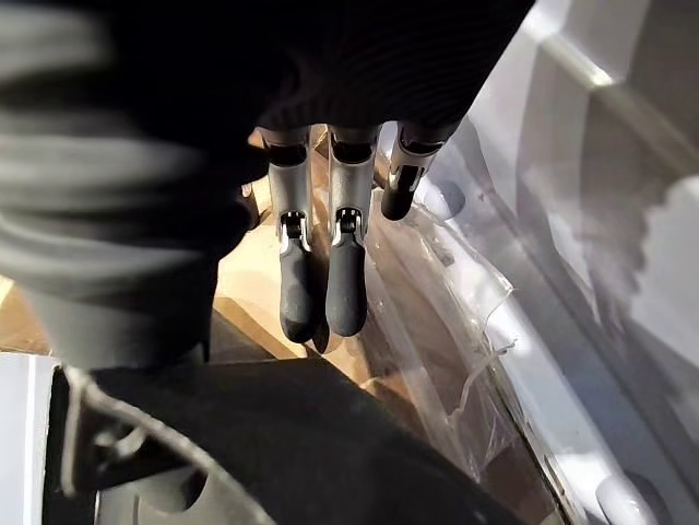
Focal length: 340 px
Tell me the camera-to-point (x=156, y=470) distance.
Maybe 66 mm.
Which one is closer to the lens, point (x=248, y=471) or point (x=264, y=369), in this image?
The closer one is point (x=248, y=471).
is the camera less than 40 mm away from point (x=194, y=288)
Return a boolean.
false
